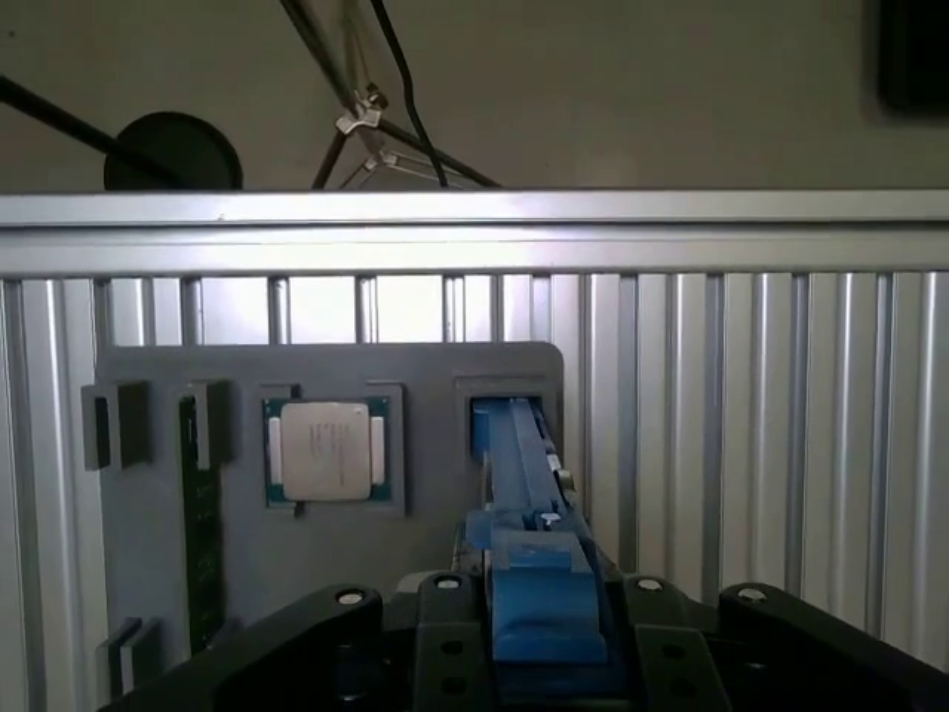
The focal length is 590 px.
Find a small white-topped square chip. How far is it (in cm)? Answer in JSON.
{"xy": [323, 436], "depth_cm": 23.1}
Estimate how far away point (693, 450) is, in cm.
27.3
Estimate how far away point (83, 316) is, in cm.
26.3
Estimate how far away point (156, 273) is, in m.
0.27
